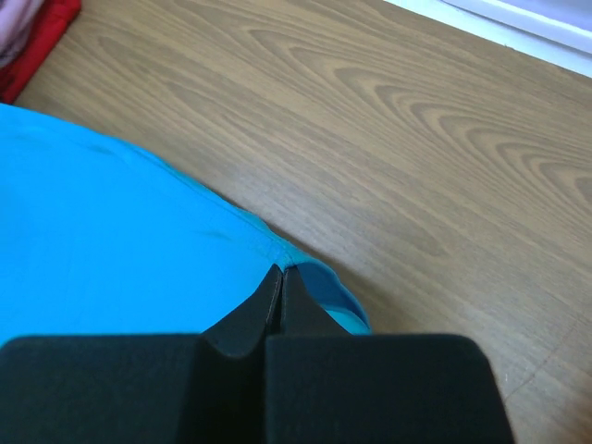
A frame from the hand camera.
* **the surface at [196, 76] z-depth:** 12.4 inches
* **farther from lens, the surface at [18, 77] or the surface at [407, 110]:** the surface at [18, 77]
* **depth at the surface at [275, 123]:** 11.0 inches
